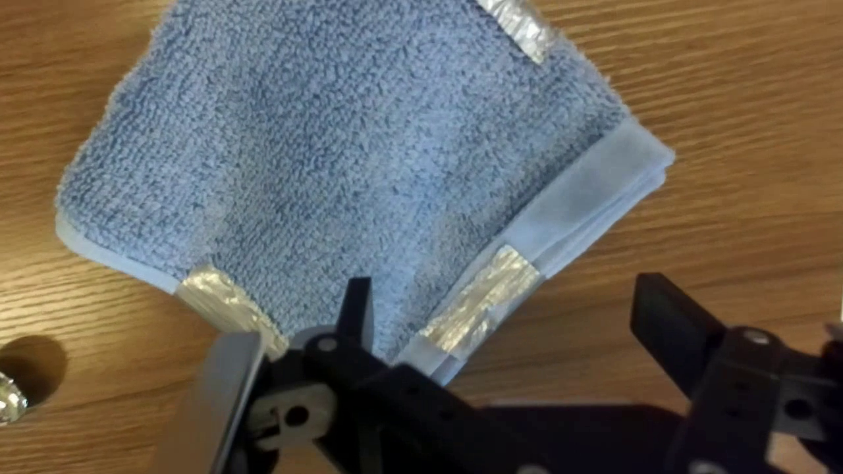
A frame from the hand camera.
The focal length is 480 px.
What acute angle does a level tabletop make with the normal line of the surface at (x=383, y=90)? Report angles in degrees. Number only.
84
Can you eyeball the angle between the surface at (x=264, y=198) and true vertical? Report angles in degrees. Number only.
67
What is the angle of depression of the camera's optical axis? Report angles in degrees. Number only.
71
